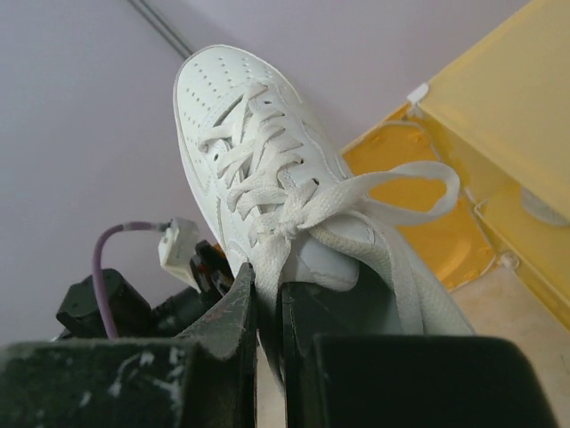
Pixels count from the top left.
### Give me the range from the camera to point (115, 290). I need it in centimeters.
33 cm

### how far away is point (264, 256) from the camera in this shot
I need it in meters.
0.12 m

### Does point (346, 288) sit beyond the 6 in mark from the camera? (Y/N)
N

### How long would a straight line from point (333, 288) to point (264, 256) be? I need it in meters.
0.03 m

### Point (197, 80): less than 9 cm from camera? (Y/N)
N

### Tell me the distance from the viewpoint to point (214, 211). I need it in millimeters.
159 mm

